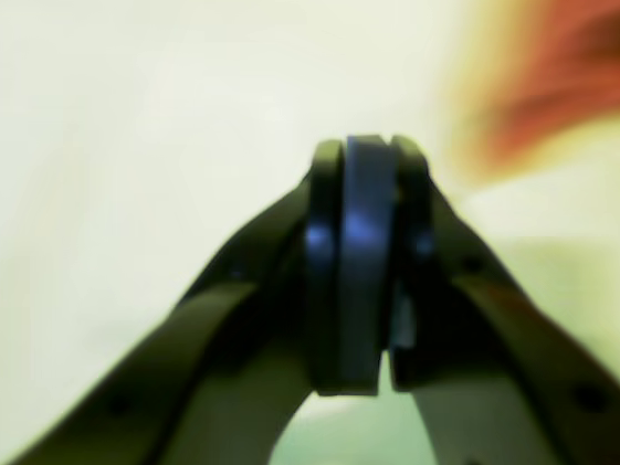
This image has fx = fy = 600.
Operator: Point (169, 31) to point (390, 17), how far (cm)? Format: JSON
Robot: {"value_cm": 7.9}
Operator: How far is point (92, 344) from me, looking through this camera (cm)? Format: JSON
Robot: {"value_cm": 22.9}
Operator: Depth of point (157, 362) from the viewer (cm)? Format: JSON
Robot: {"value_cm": 7.2}
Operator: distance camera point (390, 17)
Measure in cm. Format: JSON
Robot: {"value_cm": 19.1}
